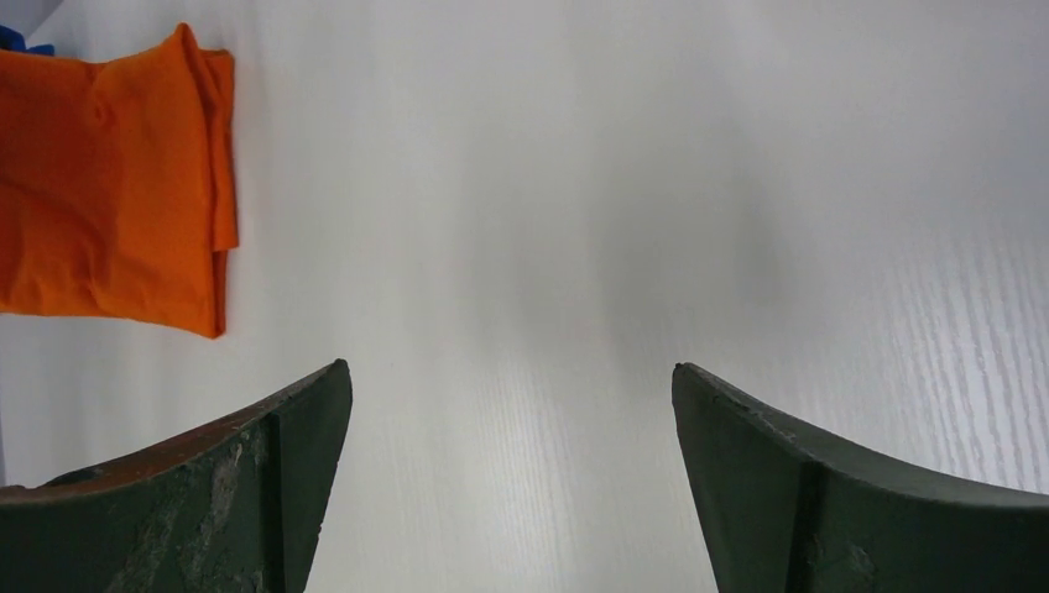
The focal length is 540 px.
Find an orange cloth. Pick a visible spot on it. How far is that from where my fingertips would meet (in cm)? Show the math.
Where the fingertips would meet: pixel (510, 374), depth ≈ 14.9 cm
Orange cloth: pixel (118, 209), depth ≈ 44.2 cm
Ahead = object depth − fingertip depth = 44.2 − 14.9 = 29.3 cm
Right of the fingertips ≈ -33.7 cm
Down from the fingertips ≈ -9.6 cm
Distance = √(ahead² + right² + down²) = √(29.3² + (-33.7)² + (-9.6)²) = 45.7 cm
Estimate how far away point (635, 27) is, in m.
0.248
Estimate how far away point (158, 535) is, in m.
0.069
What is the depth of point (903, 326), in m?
0.198
